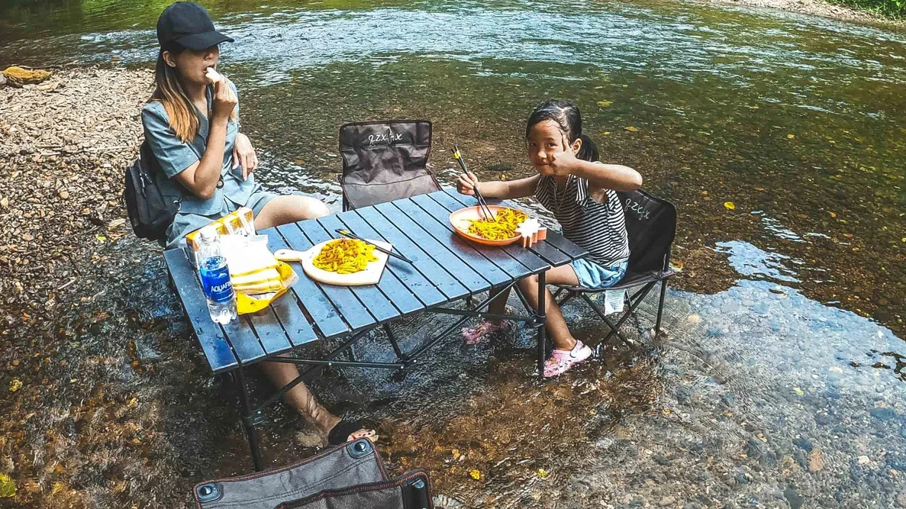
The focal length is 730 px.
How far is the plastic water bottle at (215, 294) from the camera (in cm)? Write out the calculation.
Edge pixels: (209, 257), (226, 323)
Real size ≈ 28.4 cm
Size in pixels = √((226 − 209)² + (323 − 257)²) = 68 px
Distance from the camera = focal length × real size / size in pixels = 730 × 28.4 / 68 = 304.9 cm
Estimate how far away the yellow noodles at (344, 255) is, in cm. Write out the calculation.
Edge pixels: (313, 258), (376, 258)
Real size ≈ 30.9 cm
Size in pixels = 376 − 313 = 63 px
Distance from the camera = focal length × real size / size in pixels = 730 × 30.9 / 63 = 358.0 cm
